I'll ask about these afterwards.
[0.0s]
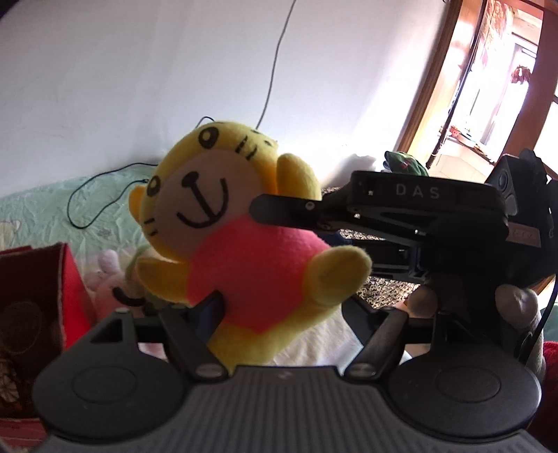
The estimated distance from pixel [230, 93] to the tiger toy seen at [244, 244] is 62.0 cm.
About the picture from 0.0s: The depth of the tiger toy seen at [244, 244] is 14.2 cm.
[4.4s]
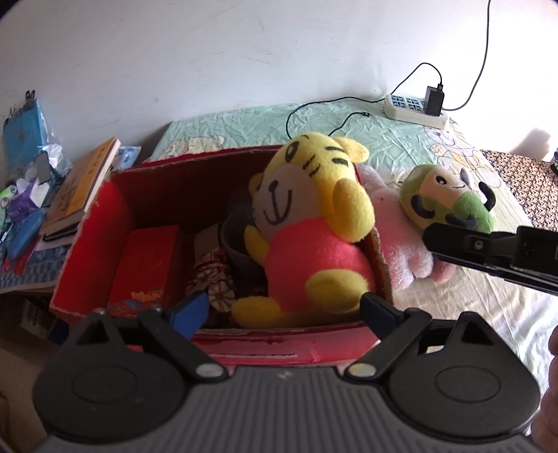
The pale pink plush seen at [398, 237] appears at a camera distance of 27.5 cm.
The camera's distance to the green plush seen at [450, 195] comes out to 22.1 cm.
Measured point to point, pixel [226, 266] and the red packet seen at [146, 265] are 9.9 cm apart.
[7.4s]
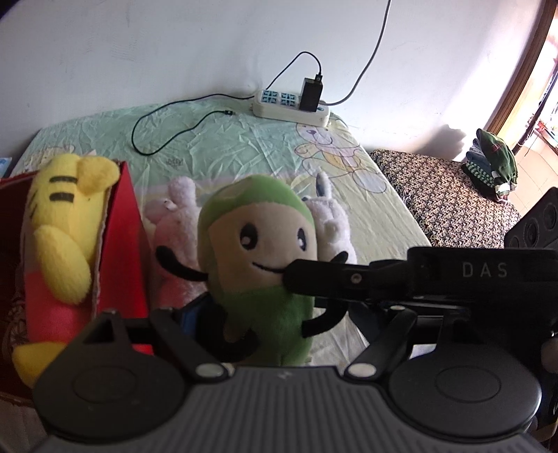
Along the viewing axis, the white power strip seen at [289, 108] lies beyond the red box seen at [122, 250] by 33.2 cm.
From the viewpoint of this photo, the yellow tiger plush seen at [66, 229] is 10.6 cm away.
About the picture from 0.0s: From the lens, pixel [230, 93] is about 61.7 cm away.
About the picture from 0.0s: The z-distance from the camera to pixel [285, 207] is 14.2 cm.
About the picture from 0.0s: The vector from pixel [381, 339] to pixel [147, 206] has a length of 15.2 cm.
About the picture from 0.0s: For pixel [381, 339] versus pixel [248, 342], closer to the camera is pixel [381, 339].
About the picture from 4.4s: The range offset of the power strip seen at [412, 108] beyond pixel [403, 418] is 48.2 cm.
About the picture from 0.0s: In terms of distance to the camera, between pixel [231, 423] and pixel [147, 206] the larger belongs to pixel [147, 206].
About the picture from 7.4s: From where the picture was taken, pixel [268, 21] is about 42.8 cm away.
